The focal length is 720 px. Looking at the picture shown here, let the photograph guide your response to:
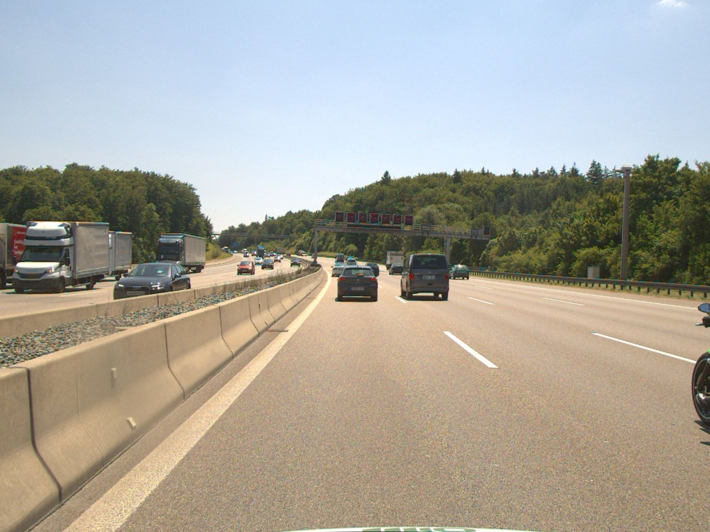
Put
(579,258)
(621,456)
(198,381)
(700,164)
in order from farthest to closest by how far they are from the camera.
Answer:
(579,258)
(700,164)
(198,381)
(621,456)

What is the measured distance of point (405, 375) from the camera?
991 cm

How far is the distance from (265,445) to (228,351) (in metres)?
5.34

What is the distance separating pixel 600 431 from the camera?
661cm

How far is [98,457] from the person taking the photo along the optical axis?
5218mm

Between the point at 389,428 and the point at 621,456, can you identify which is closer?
the point at 621,456

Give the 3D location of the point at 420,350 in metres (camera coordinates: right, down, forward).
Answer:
(1.17, 1.44, 12.80)

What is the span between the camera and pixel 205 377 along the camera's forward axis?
29.9 feet

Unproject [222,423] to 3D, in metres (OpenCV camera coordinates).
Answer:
(-1.26, 1.43, 6.89)

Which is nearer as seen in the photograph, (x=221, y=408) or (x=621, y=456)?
(x=621, y=456)

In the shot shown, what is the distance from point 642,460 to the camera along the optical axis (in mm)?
5563

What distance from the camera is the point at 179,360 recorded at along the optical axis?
332 inches

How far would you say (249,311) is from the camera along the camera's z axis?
1459 cm

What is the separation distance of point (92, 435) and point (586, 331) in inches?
531

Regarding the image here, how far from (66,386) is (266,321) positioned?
1155cm

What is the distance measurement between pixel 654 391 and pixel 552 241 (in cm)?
7198

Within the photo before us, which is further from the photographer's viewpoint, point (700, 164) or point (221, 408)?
point (700, 164)

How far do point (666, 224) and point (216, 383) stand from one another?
170 feet

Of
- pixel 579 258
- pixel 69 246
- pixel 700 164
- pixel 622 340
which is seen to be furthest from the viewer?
pixel 579 258

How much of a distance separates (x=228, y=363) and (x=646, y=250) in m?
50.0

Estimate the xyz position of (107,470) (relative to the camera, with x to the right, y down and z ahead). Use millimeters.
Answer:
(-1803, 1424, 5305)

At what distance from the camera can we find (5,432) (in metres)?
4.17

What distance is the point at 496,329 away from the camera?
16965mm
